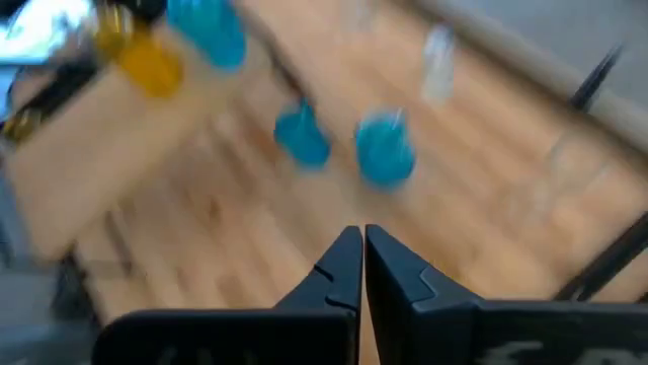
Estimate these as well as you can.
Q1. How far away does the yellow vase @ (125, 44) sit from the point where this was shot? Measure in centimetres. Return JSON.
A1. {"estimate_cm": 36.5}

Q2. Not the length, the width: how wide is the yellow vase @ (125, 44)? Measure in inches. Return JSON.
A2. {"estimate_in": 2.1}

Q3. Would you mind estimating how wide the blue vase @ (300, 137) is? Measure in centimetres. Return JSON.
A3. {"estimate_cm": 5.5}

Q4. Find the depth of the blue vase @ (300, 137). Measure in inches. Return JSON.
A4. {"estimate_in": 17.4}

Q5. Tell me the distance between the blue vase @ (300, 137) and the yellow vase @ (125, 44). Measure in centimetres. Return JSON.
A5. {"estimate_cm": 22.6}

